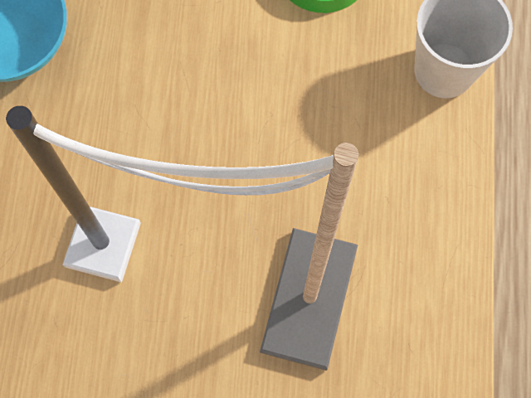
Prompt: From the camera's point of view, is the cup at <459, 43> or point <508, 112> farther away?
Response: point <508, 112>

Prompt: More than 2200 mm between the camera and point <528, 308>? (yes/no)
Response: no

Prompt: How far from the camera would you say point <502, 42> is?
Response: 807 mm

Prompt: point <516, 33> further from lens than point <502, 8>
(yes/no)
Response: yes

